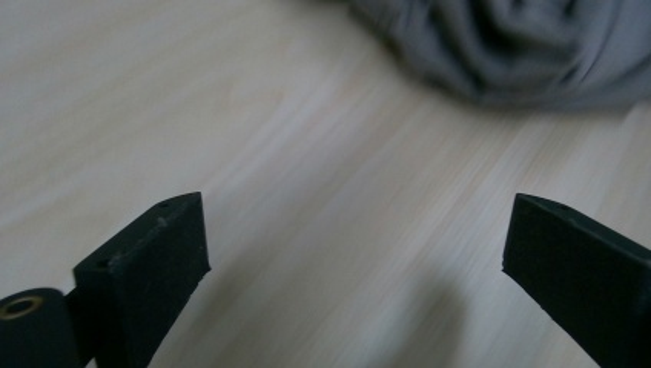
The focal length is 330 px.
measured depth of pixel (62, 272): 10.2 cm
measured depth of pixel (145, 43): 14.6 cm
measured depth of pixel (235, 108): 13.3 cm
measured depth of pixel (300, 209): 11.6 cm
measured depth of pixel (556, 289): 7.3 cm
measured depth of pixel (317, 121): 13.3 cm
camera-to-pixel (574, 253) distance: 6.8 cm
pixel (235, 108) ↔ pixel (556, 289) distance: 11.9 cm
